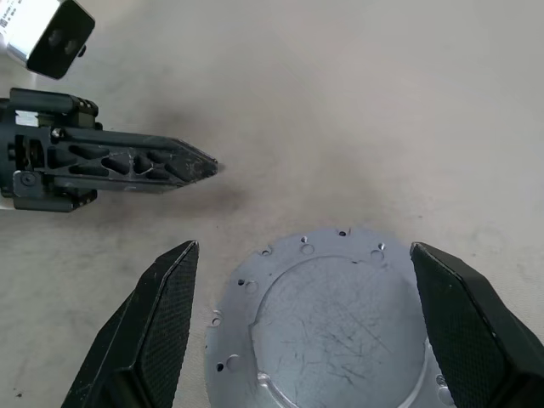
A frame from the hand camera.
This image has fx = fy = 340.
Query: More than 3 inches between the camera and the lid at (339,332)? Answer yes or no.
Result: yes
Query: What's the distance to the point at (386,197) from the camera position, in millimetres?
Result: approx. 185 millimetres
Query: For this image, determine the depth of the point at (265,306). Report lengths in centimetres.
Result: approx. 12.1 centimetres
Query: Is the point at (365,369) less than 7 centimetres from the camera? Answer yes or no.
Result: no
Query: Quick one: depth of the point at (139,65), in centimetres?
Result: approx. 31.9 centimetres
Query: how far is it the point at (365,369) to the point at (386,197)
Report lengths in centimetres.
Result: approx. 10.5 centimetres
